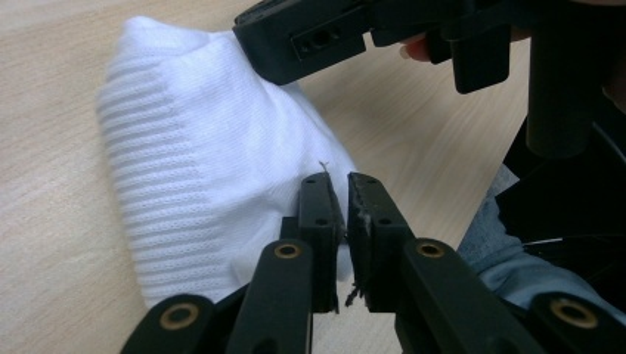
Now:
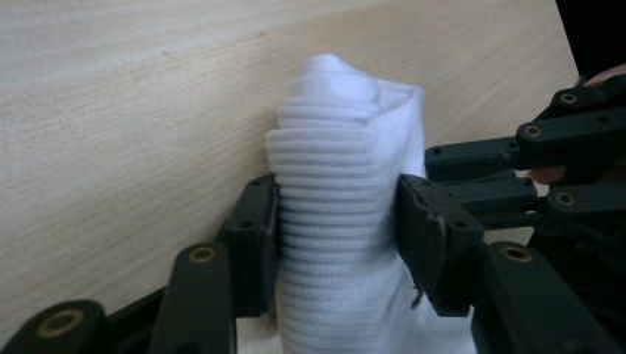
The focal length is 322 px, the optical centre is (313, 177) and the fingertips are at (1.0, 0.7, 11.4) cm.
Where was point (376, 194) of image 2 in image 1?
[189, 131]
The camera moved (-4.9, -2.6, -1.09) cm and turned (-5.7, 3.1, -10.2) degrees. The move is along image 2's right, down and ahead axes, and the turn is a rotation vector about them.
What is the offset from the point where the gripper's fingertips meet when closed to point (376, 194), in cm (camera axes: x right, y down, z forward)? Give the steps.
In image 1: (189, 131)
Lens distortion: small
Corrected for the turn = (189, 131) rotated by (5.7, -3.1, 10.2) degrees = (179, 72)
Parallax in x = 179 − 376 = -197 px
Pixels from centre = 179 − 313 = -134 px
Depth = (focal length × move right − pixels from centre × move ahead) / parallax = (322 × (-4.9) − (-134) × (-1.09)) / (-197) = (-1577.8 − 146.06) / (-197) = -1723.86 / (-197) = 8.8 cm
Right of the camera = (x − centre x) × depth / focal length = (376 − 313) × 8.8 / 322 = 1.7 cm
Down from the camera = (y − centre y) × depth / focal length = (194 − 177) × 8.8 / 322 = 0.5 cm
Offset = (right, down, depth) − fingertips = (1.7, 0.5, 8.8) − (1.0, 0.7, 11.4) = (0.7, -0.2, -2.6) cm
Is that point where the fingertips would close? maybe
